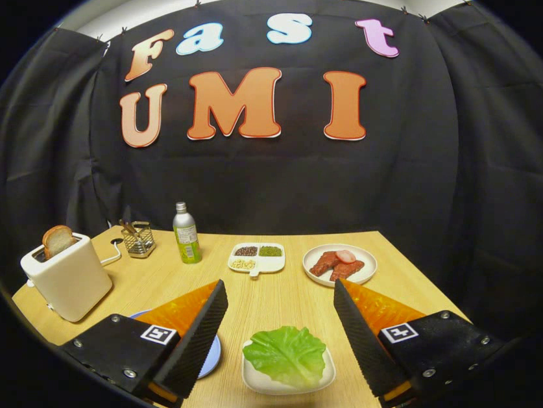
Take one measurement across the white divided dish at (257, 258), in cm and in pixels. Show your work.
Real span ≈ 15.7 cm
Edge pixels: (228, 259), (285, 259)
Span in the image = 285 - 228 = 57 px
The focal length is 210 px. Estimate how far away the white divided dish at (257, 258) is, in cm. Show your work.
Distance = focal length * real span / span in the image = 210 * 15.7 / 57 = 57.8 cm
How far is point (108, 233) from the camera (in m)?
0.67
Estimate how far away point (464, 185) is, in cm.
62.0
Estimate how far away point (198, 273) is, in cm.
49.6
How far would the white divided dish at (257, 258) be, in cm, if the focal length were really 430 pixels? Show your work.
Distance = focal length * real span / span in the image = 430 * 15.7 / 57 = 118.4 cm
